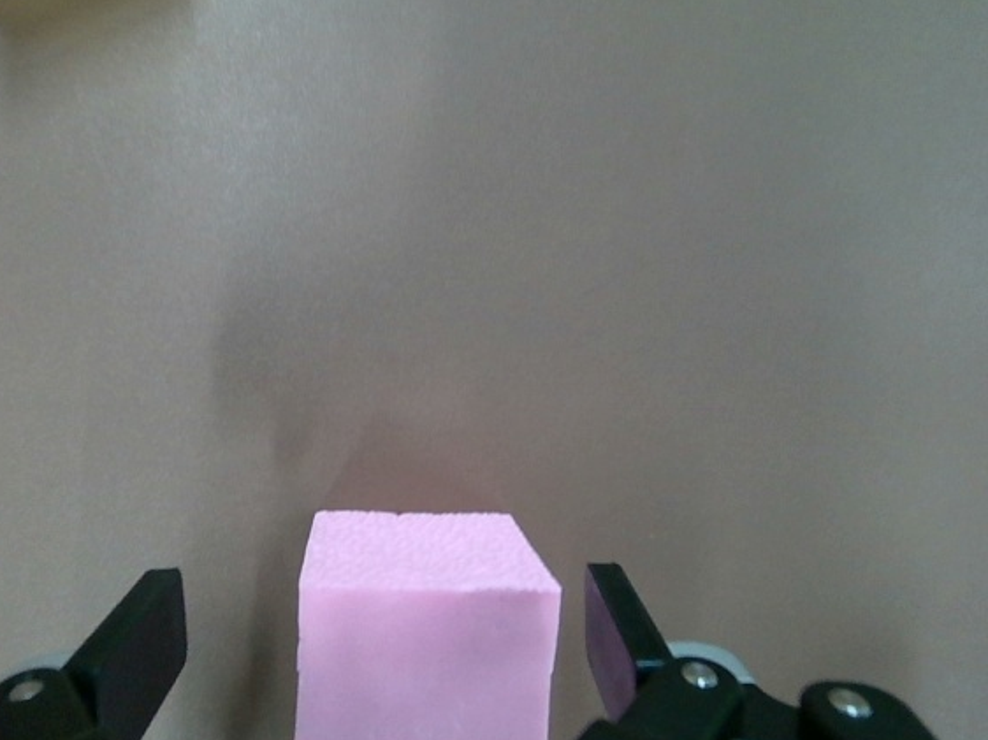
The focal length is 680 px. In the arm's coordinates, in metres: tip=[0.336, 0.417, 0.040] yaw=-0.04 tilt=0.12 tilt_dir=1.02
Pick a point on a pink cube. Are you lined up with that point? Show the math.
Pink cube: at (426, 626)
Spot straight below the gripper: (384, 577)
Gap right in the picture ≈ 0.009 m
Gap up in the picture ≈ -0.004 m
Picture right, in the arm's axes = (cos(yaw), sin(yaw)) = (cos(-0.04), sin(-0.04)) = (0.999, -0.040)
Picture up, in the arm's axes = (-sin(yaw), cos(yaw)) = (0.040, 0.999)
Move = gap right × picture right + gap up × picture up = 0.009 × (0.999, -0.040) + (-0.004) × (0.040, 0.999) = (0.009, -0.004) m
Goal = tip + move = (0.336, 0.417) + (0.009, -0.004) = (0.345, 0.413) m
Length of the move = √(0.009² + (-0.004)²) = 0.010 m
Lined up (within 0.02 m)? 0.010 < 0.02, so yes
